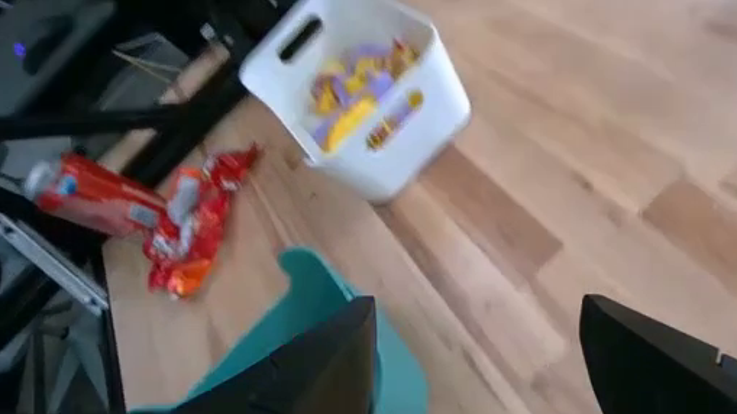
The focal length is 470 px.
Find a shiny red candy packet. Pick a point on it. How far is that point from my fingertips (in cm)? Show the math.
Where the fingertips would meet: at (485, 314), depth ≈ 10.9 cm
Shiny red candy packet: at (186, 239), depth ≈ 48.3 cm
Forward = object depth - fingertip depth = 48.3 - 10.9 = 37.4 cm
Right of the fingertips ≈ -27.3 cm
Down from the fingertips ≈ -1.3 cm
Straight-line distance = √(forward² + right² + down²) = √(37.4² + (-27.3)² + (-1.3)²) = 46.3 cm
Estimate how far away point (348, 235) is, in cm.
41.0
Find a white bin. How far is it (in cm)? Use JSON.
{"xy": [362, 16], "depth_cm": 44.8}
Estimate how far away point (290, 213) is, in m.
0.457
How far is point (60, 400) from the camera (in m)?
1.808
